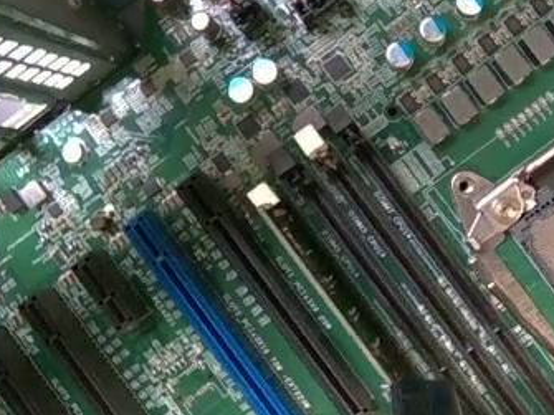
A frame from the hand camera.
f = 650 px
the point at <199, 405> distance to camera - 21.7 cm
the point at <134, 333> distance to camera - 21.9 cm
the point at <177, 73> distance to camera - 21.1 cm
